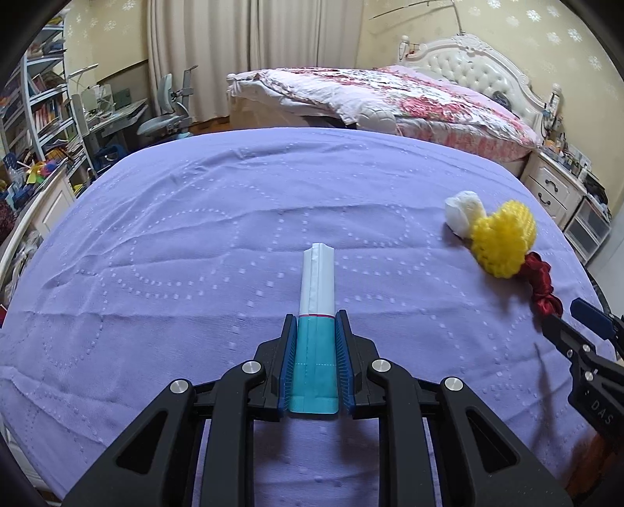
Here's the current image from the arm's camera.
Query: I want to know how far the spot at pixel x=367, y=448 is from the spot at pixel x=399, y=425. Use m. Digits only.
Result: 0.059
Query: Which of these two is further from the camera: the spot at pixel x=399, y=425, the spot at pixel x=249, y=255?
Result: spot at pixel x=249, y=255
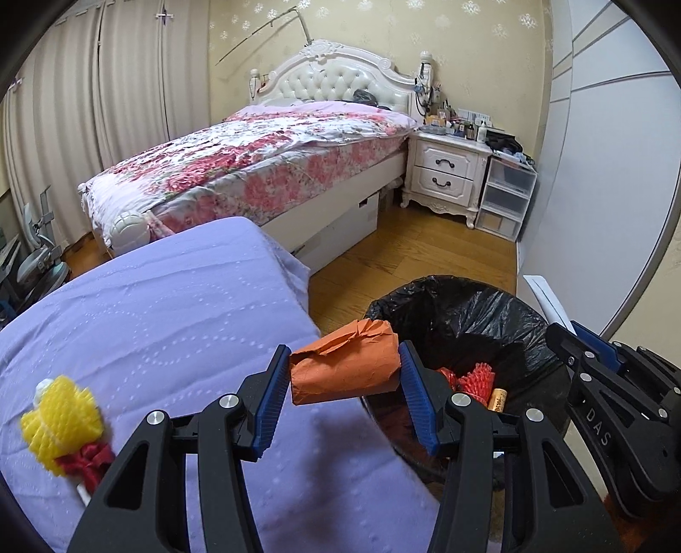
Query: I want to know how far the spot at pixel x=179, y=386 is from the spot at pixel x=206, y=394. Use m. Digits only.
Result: 0.024
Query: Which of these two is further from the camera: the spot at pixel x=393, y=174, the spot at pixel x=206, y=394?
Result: spot at pixel x=393, y=174
